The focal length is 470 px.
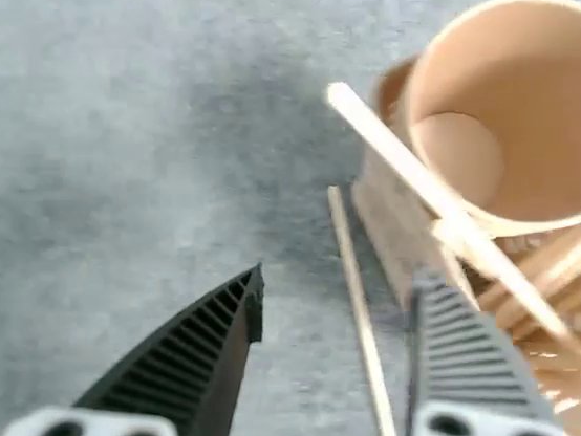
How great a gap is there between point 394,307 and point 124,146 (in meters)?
0.220

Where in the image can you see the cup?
[515, 117]

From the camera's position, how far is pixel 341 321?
0.308 meters

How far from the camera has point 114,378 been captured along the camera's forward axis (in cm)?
8.7

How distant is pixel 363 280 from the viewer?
1.016 feet

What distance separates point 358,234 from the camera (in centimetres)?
31.4

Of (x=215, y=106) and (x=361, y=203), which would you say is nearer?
(x=361, y=203)

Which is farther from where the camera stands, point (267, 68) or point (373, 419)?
point (267, 68)

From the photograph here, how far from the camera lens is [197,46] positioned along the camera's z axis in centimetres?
34.5

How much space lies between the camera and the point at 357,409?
299mm

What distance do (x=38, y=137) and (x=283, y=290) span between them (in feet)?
0.706

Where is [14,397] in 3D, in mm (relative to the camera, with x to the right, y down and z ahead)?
(-189, 123, 322)

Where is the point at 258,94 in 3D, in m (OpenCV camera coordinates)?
(-0.023, -0.088, 0.335)

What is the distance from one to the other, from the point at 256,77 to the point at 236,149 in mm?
55

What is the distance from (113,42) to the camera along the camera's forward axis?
1.152 feet

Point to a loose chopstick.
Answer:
(362, 314)

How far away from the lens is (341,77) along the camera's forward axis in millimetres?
330

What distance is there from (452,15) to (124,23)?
0.237 metres

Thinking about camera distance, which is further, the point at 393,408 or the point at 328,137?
the point at 328,137
